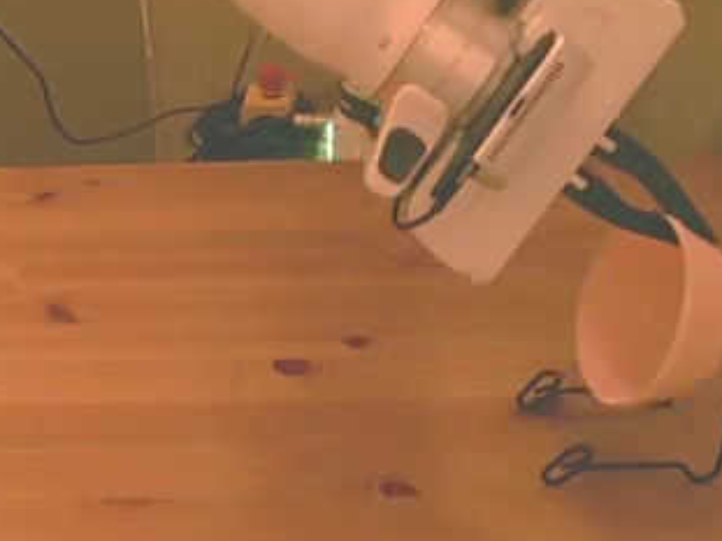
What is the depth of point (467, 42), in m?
0.509
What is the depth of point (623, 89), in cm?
52.8
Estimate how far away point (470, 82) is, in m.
0.511
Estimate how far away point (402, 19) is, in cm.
51.0
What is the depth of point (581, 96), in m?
0.531
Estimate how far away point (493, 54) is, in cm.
51.0
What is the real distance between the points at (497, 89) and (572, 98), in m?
0.045
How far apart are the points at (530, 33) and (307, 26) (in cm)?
12.8
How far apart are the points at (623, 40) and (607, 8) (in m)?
0.021
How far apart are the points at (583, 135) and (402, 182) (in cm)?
10.9
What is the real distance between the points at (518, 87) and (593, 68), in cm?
4.2
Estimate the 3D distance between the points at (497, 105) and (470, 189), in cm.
5.5
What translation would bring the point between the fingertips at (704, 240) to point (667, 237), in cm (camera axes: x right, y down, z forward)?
-2.7, -0.1, -0.9
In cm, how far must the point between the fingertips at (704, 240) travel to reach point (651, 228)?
3.8
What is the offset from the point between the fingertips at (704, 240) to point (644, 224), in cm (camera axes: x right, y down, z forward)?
-4.1, -1.0, -0.9
